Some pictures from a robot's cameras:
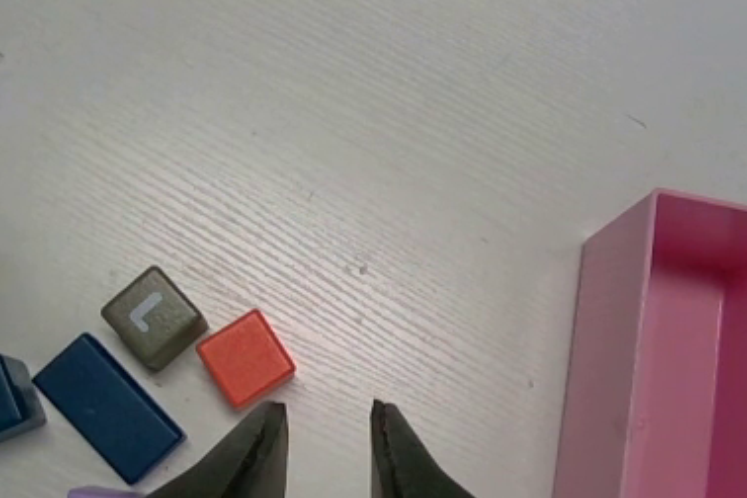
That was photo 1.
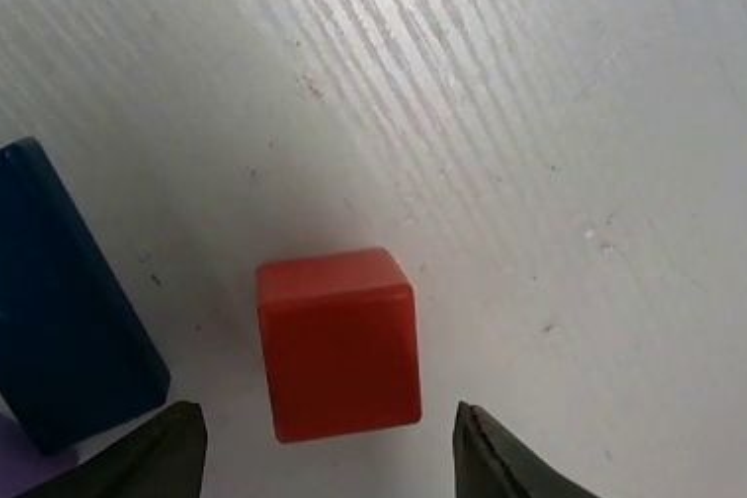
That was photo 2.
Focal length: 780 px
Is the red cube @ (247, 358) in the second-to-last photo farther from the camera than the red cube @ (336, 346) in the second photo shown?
yes
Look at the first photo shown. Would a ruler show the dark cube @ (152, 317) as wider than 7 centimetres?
no
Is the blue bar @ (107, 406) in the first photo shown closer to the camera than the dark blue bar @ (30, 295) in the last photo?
no
